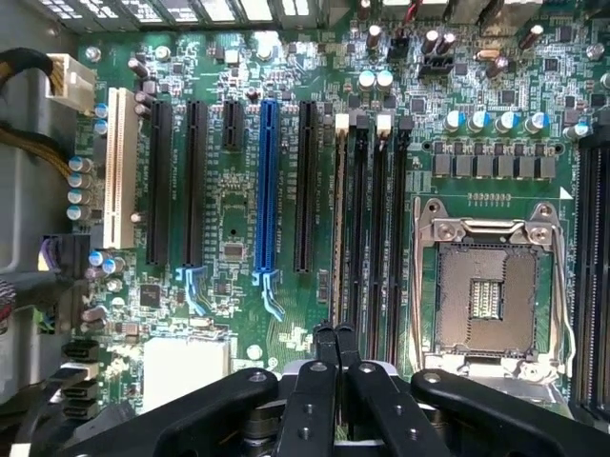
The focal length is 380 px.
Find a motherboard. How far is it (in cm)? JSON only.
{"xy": [369, 173], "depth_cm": 20.0}
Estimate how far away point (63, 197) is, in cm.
21.3
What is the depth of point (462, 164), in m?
0.19
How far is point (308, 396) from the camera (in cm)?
9.2
